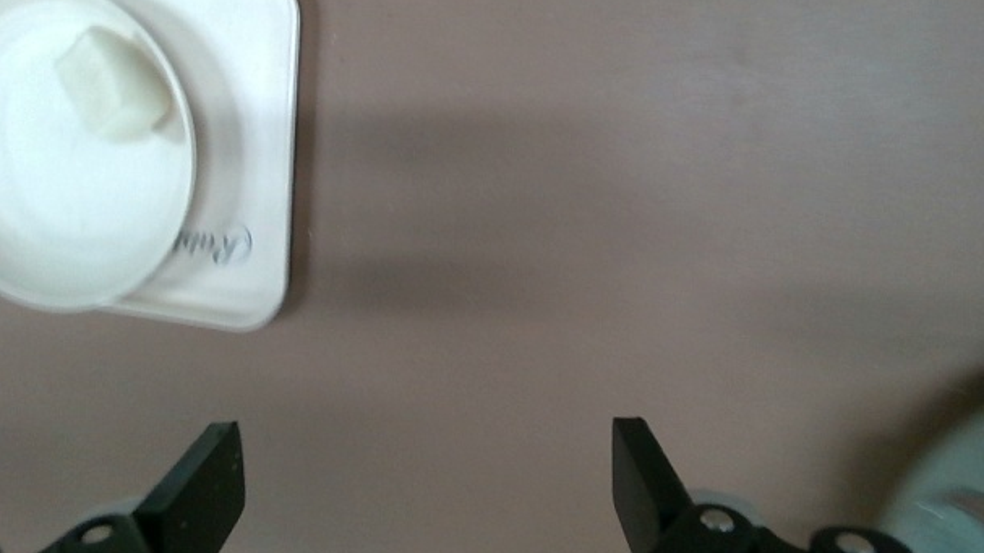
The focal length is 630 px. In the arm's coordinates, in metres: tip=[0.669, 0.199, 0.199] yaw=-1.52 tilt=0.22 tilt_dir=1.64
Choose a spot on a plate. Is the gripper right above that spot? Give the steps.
Plate: pixel (67, 214)
Going straight down, the gripper lands at: (521, 265)
Gap right in the picture ≈ -0.298 m
Gap up in the picture ≈ 0.024 m
Picture right, in the arm's axes = (cos(yaw), sin(yaw)) = (cos(-1.52), sin(-1.52)) = (0.051, -0.999)
Picture up, in the arm's axes = (-sin(yaw), cos(yaw)) = (0.999, 0.051)
Move = gap right * picture right + gap up * picture up = -0.298 * (0.051, -0.999) + 0.024 * (0.999, 0.051) = (0.009, 0.299) m
Goal = tip + move = (0.669, 0.199) + (0.009, 0.299) = (0.678, 0.498) m
Length of the move = sqrt(0.009^2 + 0.299^2) = 0.299 m
Lined up (within 0.02 m)? 0.299 >= 0.02, so no
